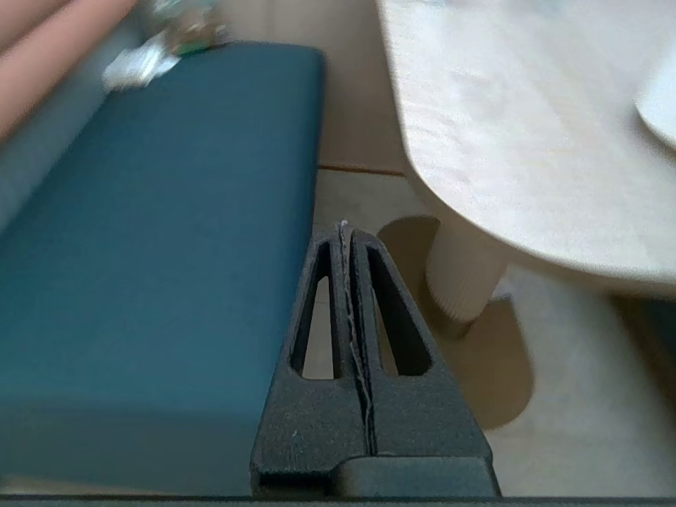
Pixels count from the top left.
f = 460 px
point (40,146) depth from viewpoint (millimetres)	809
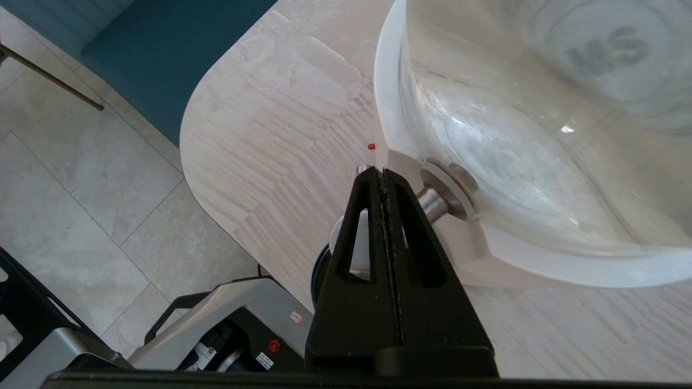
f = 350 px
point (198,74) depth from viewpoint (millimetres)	811
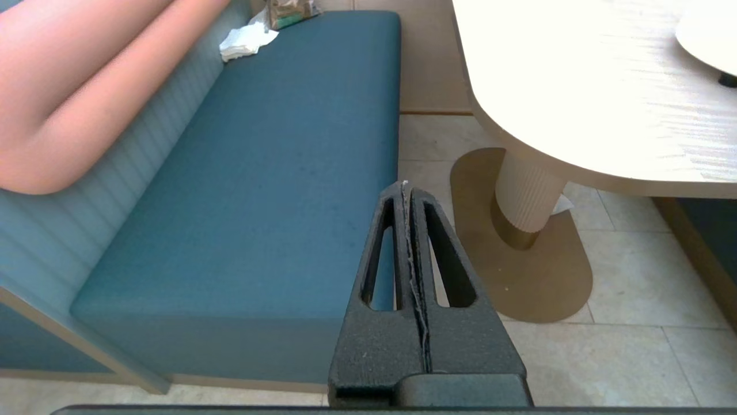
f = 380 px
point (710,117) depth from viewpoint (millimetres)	395
